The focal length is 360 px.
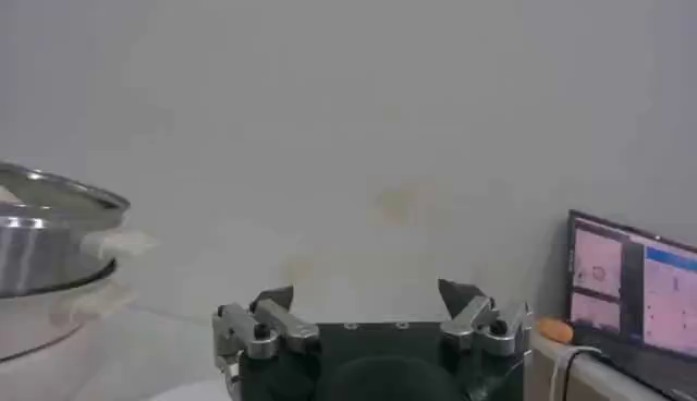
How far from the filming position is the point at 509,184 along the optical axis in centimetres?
76.1

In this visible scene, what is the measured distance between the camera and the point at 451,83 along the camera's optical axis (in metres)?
0.738

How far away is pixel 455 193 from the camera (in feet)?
2.459

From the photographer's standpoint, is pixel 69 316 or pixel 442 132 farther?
pixel 442 132

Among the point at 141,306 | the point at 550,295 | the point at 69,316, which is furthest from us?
the point at 550,295

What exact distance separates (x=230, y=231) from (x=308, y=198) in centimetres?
16.6

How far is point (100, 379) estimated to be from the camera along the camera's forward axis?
1.497 ft

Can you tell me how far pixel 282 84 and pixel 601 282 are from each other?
75.4cm

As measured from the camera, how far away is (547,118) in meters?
0.763

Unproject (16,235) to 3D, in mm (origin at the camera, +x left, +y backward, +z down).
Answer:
(264, -280, 22)

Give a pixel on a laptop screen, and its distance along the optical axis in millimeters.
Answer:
[632,286], 731 millimeters

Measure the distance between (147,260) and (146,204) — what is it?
109 millimetres

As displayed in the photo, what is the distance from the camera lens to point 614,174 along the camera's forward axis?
786 mm

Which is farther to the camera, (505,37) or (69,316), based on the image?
(505,37)

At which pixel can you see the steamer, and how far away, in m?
(44, 235), 0.297 m

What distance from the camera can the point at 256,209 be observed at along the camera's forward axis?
2.325ft

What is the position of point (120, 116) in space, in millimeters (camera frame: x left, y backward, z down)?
(442, -679, -174)

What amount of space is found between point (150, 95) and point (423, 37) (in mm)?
545

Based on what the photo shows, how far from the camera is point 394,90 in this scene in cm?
72.7
